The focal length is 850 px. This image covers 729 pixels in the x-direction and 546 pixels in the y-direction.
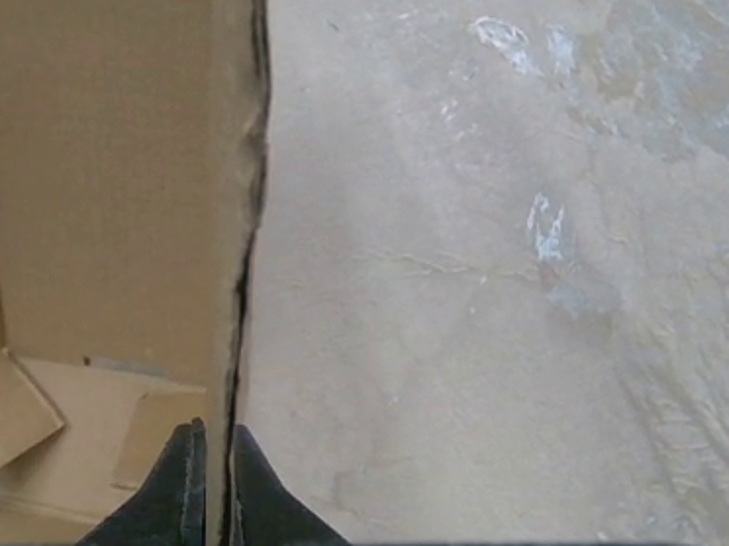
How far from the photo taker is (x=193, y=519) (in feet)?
0.311

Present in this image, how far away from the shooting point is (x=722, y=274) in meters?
0.314

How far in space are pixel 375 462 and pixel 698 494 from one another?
0.339ft

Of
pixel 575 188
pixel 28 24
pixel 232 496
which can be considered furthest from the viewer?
pixel 575 188

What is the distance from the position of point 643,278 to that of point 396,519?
0.119 meters

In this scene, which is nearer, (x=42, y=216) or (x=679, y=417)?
(x=42, y=216)

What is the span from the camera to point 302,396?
29.7 cm

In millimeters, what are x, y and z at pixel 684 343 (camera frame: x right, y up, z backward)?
(106, -24, -307)

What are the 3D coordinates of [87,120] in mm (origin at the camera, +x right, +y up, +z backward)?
(-80, 44, -236)

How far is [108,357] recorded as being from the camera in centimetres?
27.3

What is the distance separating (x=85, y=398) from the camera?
0.279 metres

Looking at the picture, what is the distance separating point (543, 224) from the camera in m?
0.316

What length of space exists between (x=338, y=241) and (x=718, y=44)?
0.159 m

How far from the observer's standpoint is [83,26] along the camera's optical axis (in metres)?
0.223

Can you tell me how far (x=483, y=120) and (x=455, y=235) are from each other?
0.046 meters

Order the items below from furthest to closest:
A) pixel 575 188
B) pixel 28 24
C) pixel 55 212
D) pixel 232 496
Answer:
1. pixel 575 188
2. pixel 55 212
3. pixel 28 24
4. pixel 232 496

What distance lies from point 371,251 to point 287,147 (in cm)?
5.1

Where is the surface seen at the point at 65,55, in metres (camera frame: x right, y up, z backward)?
(-0.083, 0.061, -0.227)

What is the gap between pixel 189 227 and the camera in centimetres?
24.7

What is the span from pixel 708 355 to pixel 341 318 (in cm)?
12.2

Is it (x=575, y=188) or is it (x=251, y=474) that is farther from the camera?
(x=575, y=188)

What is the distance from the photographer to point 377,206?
0.316m

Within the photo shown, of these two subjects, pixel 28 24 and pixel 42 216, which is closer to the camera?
pixel 28 24
